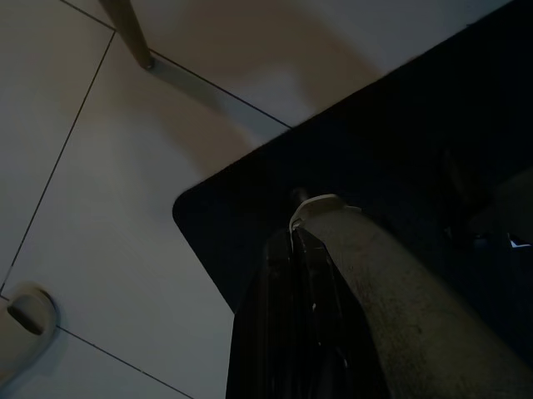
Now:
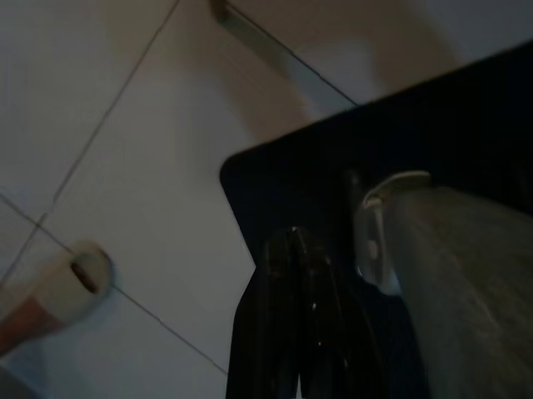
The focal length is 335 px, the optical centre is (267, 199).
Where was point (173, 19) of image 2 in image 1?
[103, 73]
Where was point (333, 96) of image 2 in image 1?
[268, 122]
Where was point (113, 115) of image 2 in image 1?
[60, 172]
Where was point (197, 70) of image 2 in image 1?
[134, 117]
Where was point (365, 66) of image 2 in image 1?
[293, 90]
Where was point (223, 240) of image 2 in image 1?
[187, 275]
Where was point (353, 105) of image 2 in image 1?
[287, 128]
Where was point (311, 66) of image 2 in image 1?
[242, 97]
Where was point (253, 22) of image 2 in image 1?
[180, 65]
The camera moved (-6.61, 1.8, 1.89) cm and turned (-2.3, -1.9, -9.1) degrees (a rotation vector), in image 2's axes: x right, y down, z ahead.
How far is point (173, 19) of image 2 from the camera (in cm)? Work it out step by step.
Same point in image 1: (103, 73)
Lens distortion: small
With the camera's turn undone = (103, 73) rotated by (2.3, 1.9, 9.1) degrees = (137, 36)
Shift in x = 137 - 173 = -36 px
Pixels from centre = 137 - 267 = -130 px
Depth = (focal length * move right - pixels from centre * move ahead) / shift = (335 * (-6.61) - (-130) * 1.89) / (-36) = (-2214.35 - (-245.7)) / (-36) = -1968.65 / (-36) = 54.7 cm
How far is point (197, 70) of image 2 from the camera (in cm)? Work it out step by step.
Same point in image 1: (134, 117)
Lens distortion: small
With the camera's turn undone = (134, 117) rotated by (2.3, 1.9, 9.1) degrees = (161, 84)
Shift in x = 161 - 197 = -36 px
Pixels from centre = 161 - 267 = -106 px
Depth = (focal length * move right - pixels from centre * move ahead) / shift = (335 * (-6.61) - (-106) * 1.89) / (-36) = (-2214.35 - (-200.34)) / (-36) = -2014.01 / (-36) = 55.9 cm
